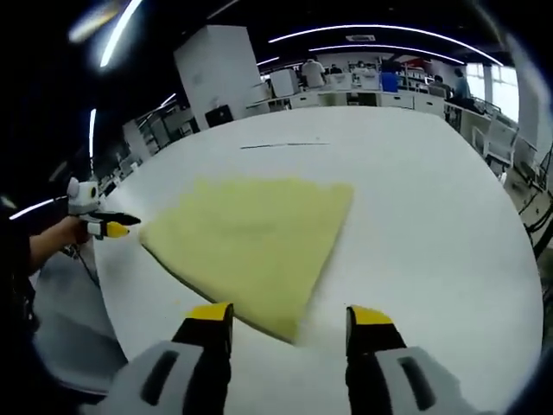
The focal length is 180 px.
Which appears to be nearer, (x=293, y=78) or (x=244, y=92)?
(x=293, y=78)

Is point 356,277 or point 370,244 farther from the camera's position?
point 370,244

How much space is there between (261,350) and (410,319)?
0.14 meters

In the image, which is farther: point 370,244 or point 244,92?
point 244,92

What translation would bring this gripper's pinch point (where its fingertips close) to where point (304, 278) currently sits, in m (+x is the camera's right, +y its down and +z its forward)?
(0.008, 0.003, 0.048)

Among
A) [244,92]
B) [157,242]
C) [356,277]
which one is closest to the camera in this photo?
[356,277]

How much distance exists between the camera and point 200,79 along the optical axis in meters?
2.17

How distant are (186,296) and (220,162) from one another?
1.324ft

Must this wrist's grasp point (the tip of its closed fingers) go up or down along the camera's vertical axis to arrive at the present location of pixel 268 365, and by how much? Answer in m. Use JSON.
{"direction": "down", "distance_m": 0.069}

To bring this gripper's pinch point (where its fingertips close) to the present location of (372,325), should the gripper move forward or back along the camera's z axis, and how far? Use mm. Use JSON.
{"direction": "back", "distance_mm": 53}

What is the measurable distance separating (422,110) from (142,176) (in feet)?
8.78

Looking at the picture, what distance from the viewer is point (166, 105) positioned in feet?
12.69

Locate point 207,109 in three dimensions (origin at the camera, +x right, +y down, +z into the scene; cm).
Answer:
(-136.4, -197.2, 256.1)

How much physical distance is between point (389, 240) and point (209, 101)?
3.39 m

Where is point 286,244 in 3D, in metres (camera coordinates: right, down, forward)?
(0.002, 0.027, 0.213)

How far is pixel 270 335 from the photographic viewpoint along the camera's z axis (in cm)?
14.2

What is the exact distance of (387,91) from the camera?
148.8 centimetres

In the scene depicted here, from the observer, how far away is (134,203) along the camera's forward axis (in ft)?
1.69

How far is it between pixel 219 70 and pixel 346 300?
3.29m

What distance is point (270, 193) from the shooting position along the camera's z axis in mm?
298

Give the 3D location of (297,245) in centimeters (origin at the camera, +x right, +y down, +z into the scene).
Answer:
(1.4, 2.9, 20.7)

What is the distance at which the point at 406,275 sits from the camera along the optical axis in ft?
0.48

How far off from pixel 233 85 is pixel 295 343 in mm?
3291

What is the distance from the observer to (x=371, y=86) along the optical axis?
1.57 metres

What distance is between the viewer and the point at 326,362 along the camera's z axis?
0.11 metres

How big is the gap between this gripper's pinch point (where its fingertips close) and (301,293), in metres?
0.04

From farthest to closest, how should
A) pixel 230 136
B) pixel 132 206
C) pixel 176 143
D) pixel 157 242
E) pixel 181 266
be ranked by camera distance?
pixel 176 143
pixel 230 136
pixel 132 206
pixel 157 242
pixel 181 266
